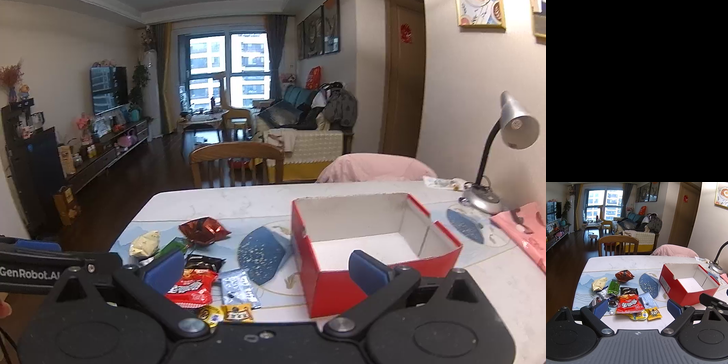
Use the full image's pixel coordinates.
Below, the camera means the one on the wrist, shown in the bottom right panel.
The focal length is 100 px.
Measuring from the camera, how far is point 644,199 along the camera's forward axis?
2.845 meters

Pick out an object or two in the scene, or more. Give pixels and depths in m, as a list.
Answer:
- dark red foil bag [624, 275]: 0.483 m
- wooden chair [618, 245]: 2.185 m
- pink-draped chair [675, 250]: 1.031 m
- small yellow packet [654, 314]: 0.367 m
- empty red box [687, 282]: 0.584 m
- cream packet [599, 283]: 0.419 m

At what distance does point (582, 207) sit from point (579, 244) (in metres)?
2.289

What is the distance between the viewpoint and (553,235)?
89.32 inches

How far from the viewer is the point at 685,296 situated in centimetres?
36.4

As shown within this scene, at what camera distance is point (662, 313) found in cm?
39.3

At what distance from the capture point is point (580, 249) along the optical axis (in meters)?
2.441

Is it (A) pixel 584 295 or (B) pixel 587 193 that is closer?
(A) pixel 584 295

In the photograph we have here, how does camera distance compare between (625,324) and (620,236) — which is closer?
(625,324)

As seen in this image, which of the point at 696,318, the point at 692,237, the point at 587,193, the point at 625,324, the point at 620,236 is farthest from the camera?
the point at 587,193

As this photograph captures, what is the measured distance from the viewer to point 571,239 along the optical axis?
9.932 feet

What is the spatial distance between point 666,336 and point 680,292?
37.4cm

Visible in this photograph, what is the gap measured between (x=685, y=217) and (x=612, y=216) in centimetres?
340.0

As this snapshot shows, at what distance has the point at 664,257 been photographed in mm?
836

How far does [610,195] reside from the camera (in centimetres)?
369.5

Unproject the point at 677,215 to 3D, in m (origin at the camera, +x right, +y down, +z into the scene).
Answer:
(0.968, -1.382, 2.110)

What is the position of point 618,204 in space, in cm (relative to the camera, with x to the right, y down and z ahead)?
(-86.7, -317.2, 405.8)

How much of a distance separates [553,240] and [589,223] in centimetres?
147.7
